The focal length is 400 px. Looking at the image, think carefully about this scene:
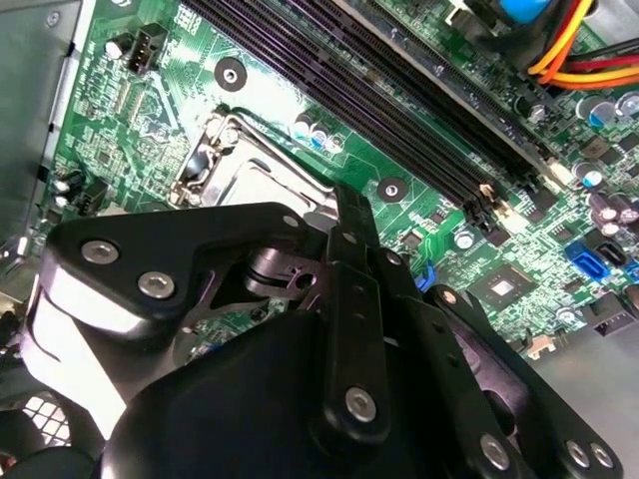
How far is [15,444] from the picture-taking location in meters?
0.155

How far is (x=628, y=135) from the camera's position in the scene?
135 mm

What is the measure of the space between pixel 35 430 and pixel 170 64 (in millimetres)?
162

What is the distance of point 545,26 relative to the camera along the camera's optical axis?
0.087 m

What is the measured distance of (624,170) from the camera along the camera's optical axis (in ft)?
0.465

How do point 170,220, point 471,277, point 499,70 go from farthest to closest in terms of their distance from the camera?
point 471,277 > point 499,70 > point 170,220

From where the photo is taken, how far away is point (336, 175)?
0.526 ft

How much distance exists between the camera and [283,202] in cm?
16.3

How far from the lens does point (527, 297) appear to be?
183 millimetres

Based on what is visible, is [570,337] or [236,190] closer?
[236,190]

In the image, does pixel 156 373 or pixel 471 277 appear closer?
pixel 156 373

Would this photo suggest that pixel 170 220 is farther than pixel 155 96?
No

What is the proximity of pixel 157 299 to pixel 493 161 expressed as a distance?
12.4cm

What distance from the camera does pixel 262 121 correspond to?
0.495 ft

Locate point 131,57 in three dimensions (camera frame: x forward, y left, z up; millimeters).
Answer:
(133, 64, 61)

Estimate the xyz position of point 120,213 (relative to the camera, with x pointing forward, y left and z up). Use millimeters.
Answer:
(185, 93, 11)

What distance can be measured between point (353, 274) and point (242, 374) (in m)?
0.041

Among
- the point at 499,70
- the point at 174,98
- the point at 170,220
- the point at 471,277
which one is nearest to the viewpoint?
the point at 170,220

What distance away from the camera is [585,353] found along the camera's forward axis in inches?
7.45

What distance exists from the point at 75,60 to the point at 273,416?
16.0 centimetres

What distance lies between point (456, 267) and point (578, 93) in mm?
82

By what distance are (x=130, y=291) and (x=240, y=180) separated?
98mm

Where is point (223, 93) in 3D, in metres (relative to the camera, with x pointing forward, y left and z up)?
(0.146, 0.035, 0.054)
